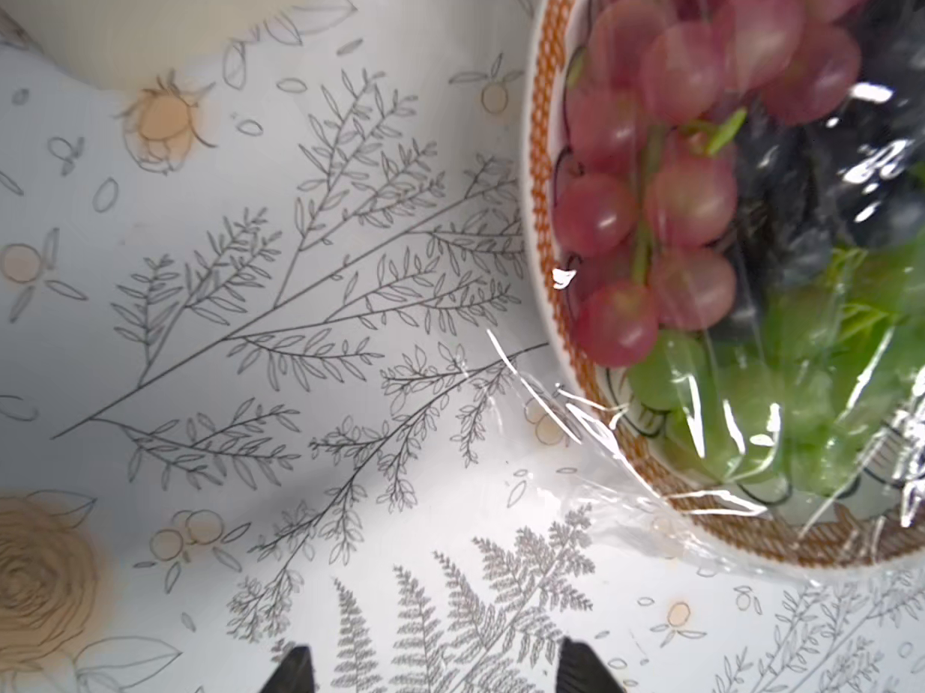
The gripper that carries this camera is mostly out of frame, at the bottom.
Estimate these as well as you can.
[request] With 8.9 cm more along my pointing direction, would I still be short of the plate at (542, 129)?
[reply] No
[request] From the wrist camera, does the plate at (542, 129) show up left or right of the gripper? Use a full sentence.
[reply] To center on the plate at (542, 129), the arm must translate right.
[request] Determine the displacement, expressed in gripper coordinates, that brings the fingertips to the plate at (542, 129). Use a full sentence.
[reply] It's 2.5 cm to the right, 8.4 cm up and 6.5 cm forward.
